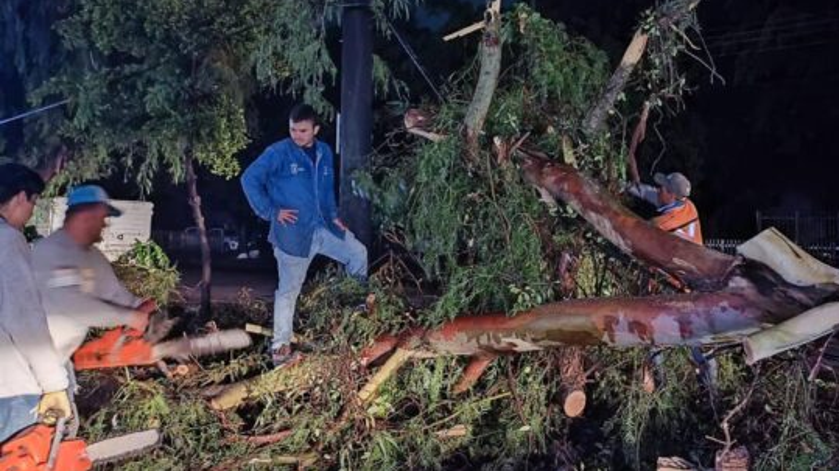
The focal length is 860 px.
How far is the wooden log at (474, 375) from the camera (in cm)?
488.7
